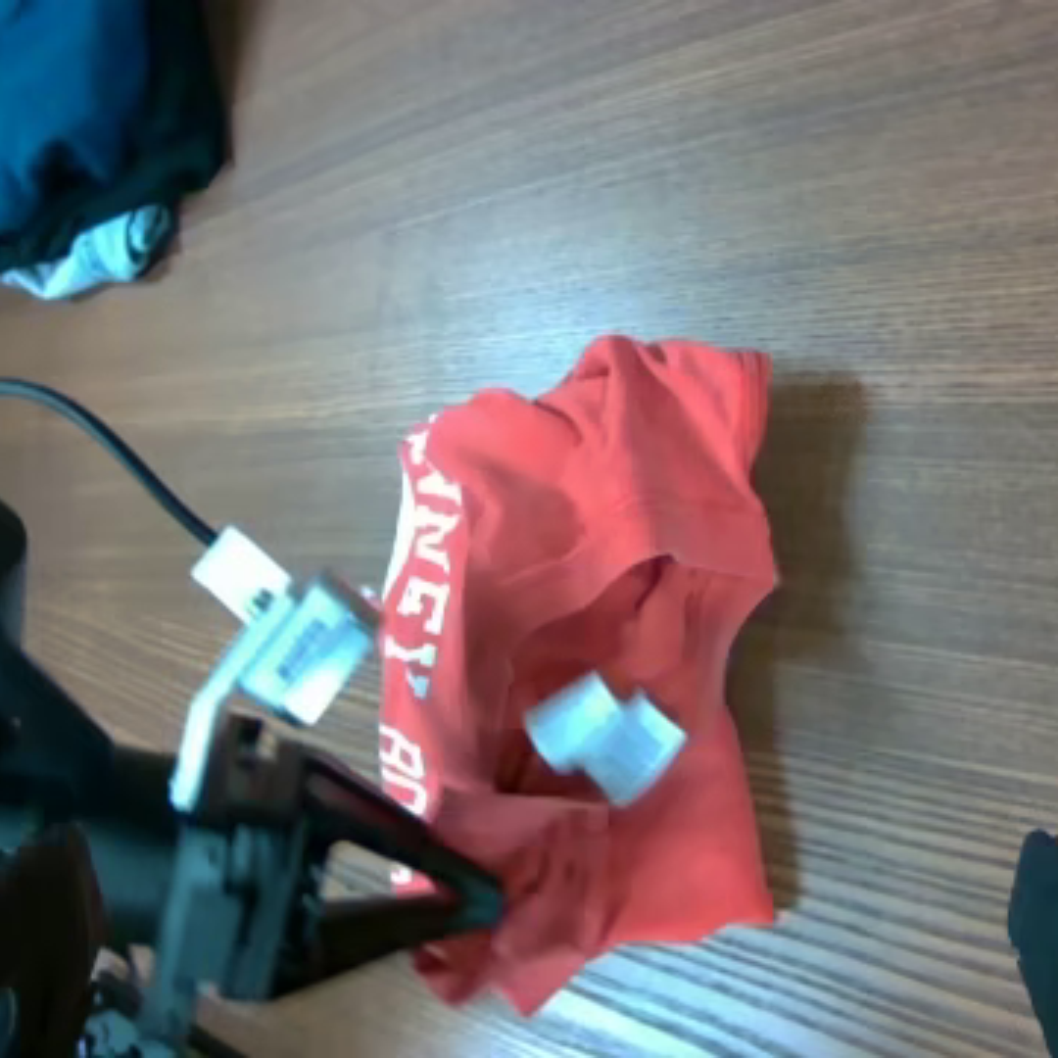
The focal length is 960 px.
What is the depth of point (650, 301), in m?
0.39
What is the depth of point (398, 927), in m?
0.30
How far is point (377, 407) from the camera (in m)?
0.49
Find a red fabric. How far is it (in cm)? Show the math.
Position in the image: (580, 562)
Edges: (574, 971), (580, 360)
Span in the image = √((580 - 574)² + (971 - 360)²) = 611 px
Real span ≈ 22.1 cm
Depth = focal length × real span / span in the image = 960 × 22.1 / 611 = 34.7 cm
